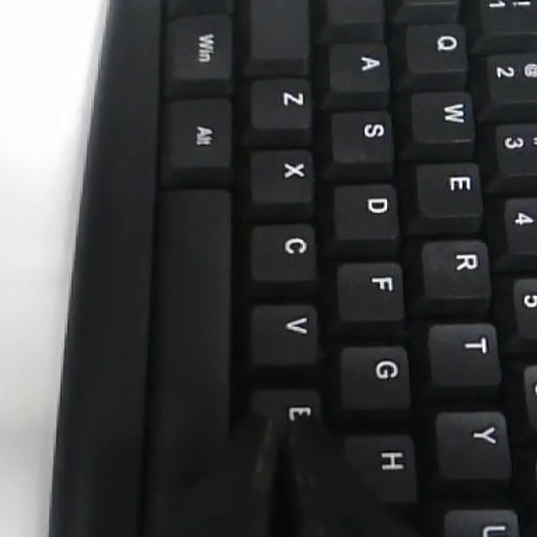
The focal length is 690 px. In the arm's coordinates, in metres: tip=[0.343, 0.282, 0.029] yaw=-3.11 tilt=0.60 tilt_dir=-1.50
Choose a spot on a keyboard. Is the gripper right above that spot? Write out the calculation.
Keyboard: pixel (370, 211)
Spot straight below the gripper: (280, 498)
Offset right in the picture ≈ 0.019 m
Offset up in the picture ≈ 0.063 m
Picture right, in the arm's axes = (cos(yaw), sin(yaw)) = (cos(-3.11), sin(-3.11)) = (-1.000, -0.032)
Picture up, in the arm's axes = (-sin(yaw), cos(yaw)) = (0.032, -1.000)
Move = offset right × picture right + offset up × picture up = 0.019 × (-1.000, -0.032) + 0.063 × (0.032, -1.000) = (-0.017, -0.064) m
Target = tip + move = (0.343, 0.282) + (-0.017, -0.064) = (0.326, 0.218) m
Distance to move = √((-0.017)² + (-0.064)²) = 0.066 m
Lined up (within 0.02 m)? 0.066 ≥ 0.02, so no
